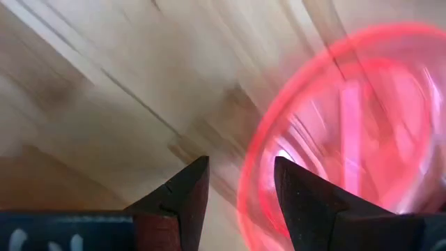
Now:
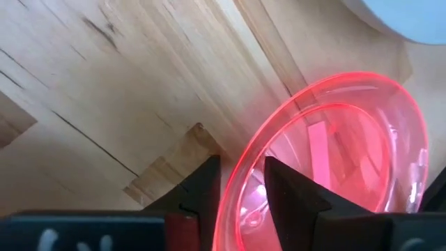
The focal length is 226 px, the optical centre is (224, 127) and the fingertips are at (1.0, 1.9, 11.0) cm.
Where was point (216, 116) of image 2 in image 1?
[253, 75]
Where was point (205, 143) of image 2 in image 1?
[243, 104]
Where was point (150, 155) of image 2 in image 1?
[191, 113]
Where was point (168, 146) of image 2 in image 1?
[209, 107]
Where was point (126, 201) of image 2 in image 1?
[170, 156]
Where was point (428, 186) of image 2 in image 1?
out of view
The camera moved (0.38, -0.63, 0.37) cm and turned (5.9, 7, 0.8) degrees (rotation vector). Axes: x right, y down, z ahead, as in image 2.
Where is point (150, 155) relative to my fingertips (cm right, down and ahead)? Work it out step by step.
Match in image 1: (191, 113)
Lens distortion: small
With the camera's turn undone = (191, 113) rotated by (-5.9, -7, -0.8) degrees = (162, 137)
Parallax in y = 137 - 155 = -18 px
Pixels from centre = 137 - 127 = 10 px
Depth = (focal length · move down - pixels from centre · move ahead) / parallax = (226 · (-0.63) - 10 · 0.37) / (-18) = (-142.38 - 3.7) / (-18) = -146.08 / (-18) = 8.1 cm
Right of the camera = (x - centre x) · depth / focal length = (150 - 224) · 8.1 / 226 = -2.7 cm
Down from the camera = (y - centre y) · depth / focal length = (155 - 127) · 8.1 / 226 = 1.0 cm
Offset = (right, down, depth) - fingertips = (-2.7, 1.0, 8.1) - (1.0, 1.9, 11.0) = (-3.7, -0.9, -2.9) cm
If I closed now, would that point be between the fingertips? no
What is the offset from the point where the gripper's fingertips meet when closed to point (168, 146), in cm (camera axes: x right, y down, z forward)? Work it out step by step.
Match in image 1: (209, 107)
Lens distortion: small
With the camera's turn undone = (209, 107) rotated by (-5.9, -7, -0.8) degrees = (181, 131)
Parallax in y = 131 - 146 = -15 px
Pixels from centre = 131 - 127 = 4 px
Depth = (focal length · move down - pixels from centre · move ahead) / parallax = (226 · (-0.63) - 4 · 0.37) / (-15) = (-142.38 - 1.48) / (-15) = -143.86 / (-15) = 9.6 cm
Right of the camera = (x - centre x) · depth / focal length = (168 - 224) · 9.6 / 226 = -2.4 cm
Down from the camera = (y - centre y) · depth / focal length = (146 - 127) · 9.6 / 226 = 0.8 cm
Offset = (right, down, depth) - fingertips = (-2.4, 0.8, 9.6) - (1.0, 1.9, 11.0) = (-3.4, -1.1, -1.4) cm
If I closed now, would that point be between the fingertips? maybe
